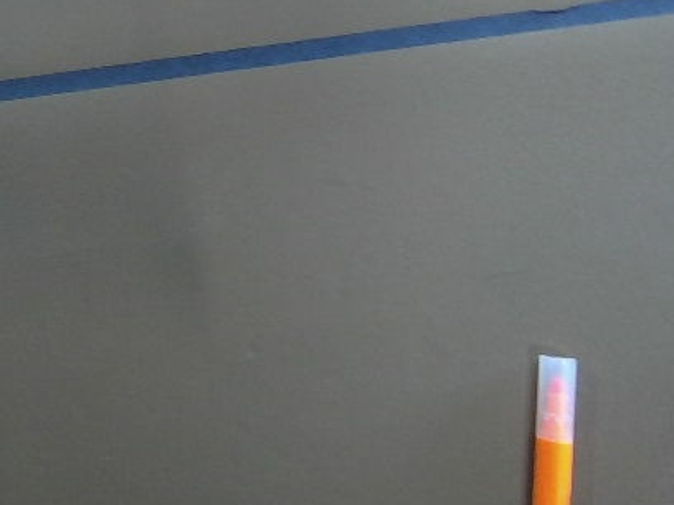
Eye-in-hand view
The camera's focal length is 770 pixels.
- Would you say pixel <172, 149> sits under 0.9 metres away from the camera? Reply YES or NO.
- YES
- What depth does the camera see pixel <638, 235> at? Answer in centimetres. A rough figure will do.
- 35 centimetres
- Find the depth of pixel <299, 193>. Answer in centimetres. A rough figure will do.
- 35 centimetres
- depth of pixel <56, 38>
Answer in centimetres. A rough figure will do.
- 36 centimetres
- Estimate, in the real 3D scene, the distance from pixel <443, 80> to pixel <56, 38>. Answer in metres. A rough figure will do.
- 0.18 metres
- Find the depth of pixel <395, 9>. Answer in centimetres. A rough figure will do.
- 36 centimetres
